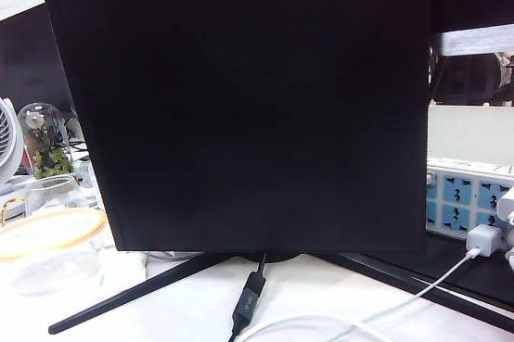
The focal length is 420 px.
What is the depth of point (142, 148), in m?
0.466
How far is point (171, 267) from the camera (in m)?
0.577
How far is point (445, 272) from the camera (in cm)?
47.1
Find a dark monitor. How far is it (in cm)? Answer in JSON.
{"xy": [252, 121], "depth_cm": 41.8}
